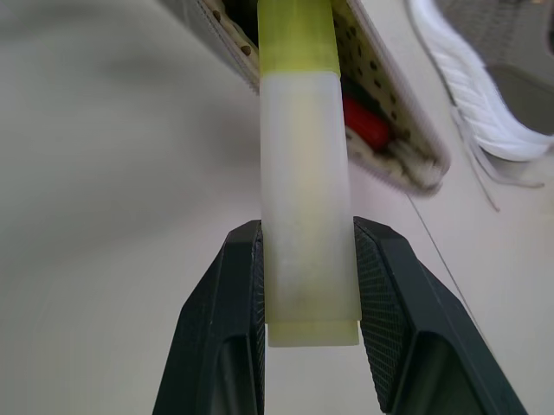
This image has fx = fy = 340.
[request] distance from the spot @ (369, 126) to the highlighter @ (305, 189), in cm? A rough figure will do.
[reply] 5
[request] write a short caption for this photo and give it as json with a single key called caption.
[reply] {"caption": "a gripper holding a yellow-green and white stick-like object above an open dotted pouch"}
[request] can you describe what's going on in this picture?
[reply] a dark gripper is holding a pale, translucent stick-like object with a yellow-green end over a white surface. behind it there's an open pouch with a dotted lining and something red inside. part of a white and grey shoe-like item with a loose lace shows in the top right corner.
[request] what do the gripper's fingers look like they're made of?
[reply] they look like dark, ridged plastic or rubber.
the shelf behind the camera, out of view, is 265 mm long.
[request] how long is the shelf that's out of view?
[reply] the shelf is 265 mm long.
